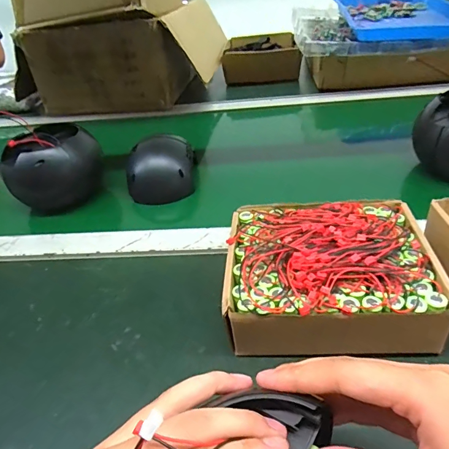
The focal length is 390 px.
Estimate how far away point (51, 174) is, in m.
0.50
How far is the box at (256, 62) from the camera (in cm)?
96.1
